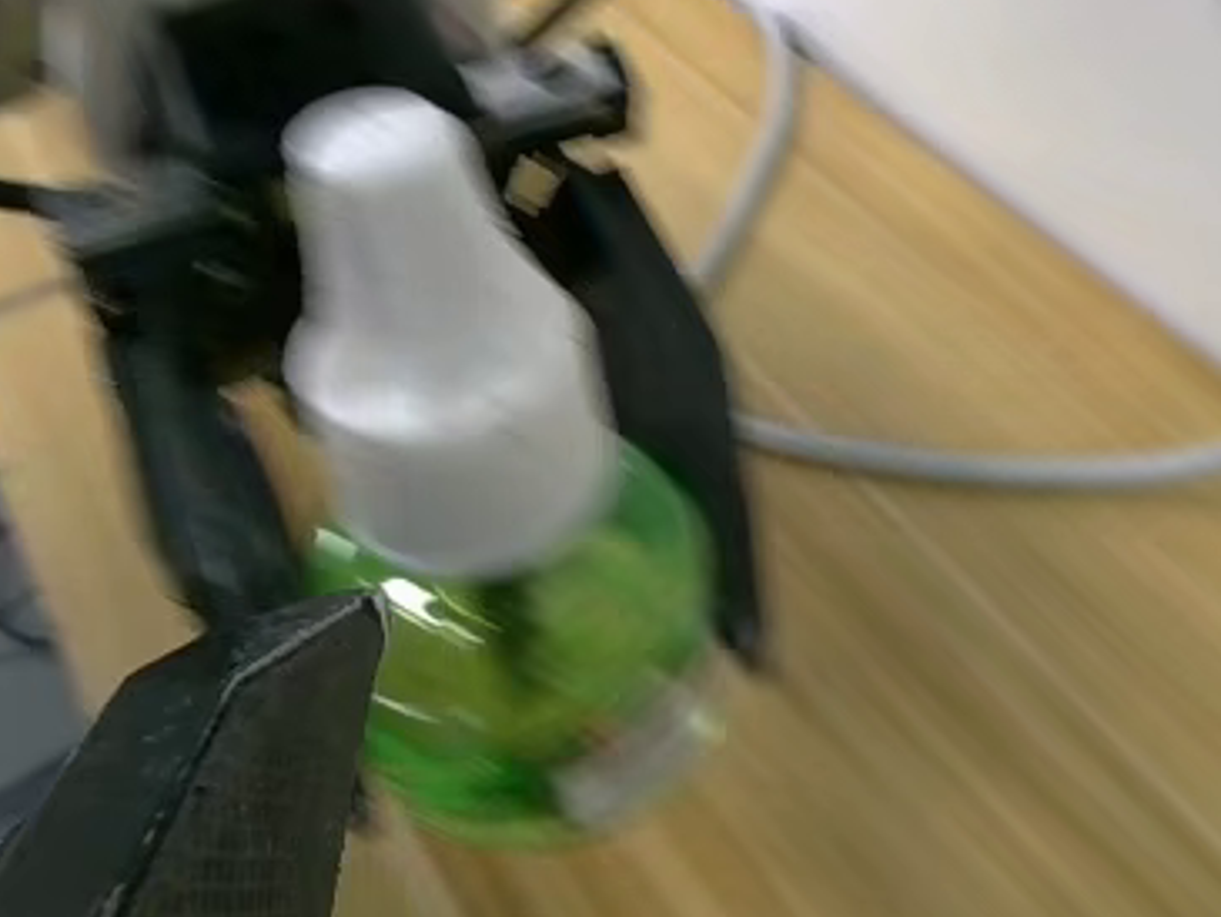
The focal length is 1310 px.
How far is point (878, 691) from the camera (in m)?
0.314
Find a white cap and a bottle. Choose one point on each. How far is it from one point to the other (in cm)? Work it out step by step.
White cap: at (439, 356), depth ≈ 11.8 cm
Bottle: at (536, 557), depth ≈ 13.3 cm
Offset across the image ≈ 2.0 cm
Depth offset = 13.3 - 11.8 = 1.5 cm
Total distance = √(offset across the image² + depth offset²) = √(2.0² + 1.5²) = 2.5 cm
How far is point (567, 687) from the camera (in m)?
0.140
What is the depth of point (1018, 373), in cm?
37.1
